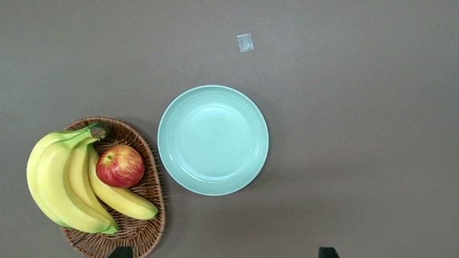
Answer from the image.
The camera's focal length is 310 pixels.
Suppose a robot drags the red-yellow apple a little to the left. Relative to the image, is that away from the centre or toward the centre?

Away from the centre

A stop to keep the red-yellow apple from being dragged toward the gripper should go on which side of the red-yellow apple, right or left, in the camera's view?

Right

